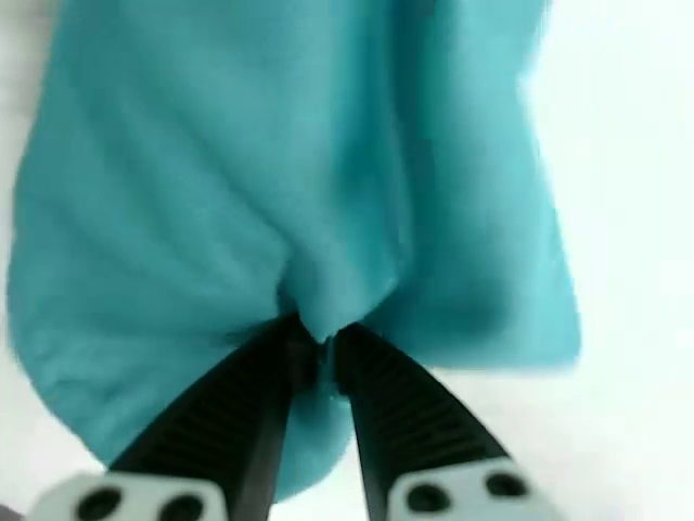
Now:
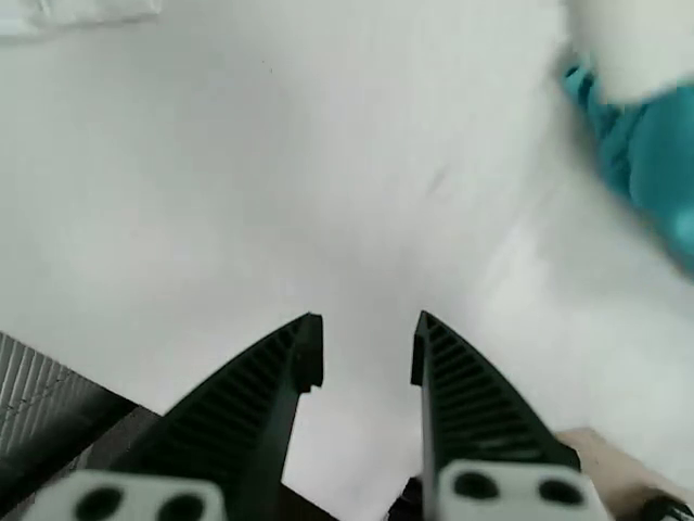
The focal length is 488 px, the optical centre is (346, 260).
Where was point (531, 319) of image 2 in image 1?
out of view
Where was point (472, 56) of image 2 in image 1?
out of view
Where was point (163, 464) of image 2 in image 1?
on the gripper
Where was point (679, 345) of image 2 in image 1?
out of view
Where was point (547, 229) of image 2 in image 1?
out of view
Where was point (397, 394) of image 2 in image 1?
out of view
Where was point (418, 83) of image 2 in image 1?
out of view
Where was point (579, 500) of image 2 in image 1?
on the gripper
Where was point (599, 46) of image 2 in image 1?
out of view
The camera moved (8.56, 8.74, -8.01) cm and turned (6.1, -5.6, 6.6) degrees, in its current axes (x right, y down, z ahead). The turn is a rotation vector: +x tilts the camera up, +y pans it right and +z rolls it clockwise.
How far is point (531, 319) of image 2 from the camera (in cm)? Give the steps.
In image 1: out of view, so can't triangulate
Estimated depth ≈ 20.9 cm
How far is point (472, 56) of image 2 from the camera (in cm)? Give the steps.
In image 1: out of view, so can't triangulate
Estimated depth ≈ 19.4 cm
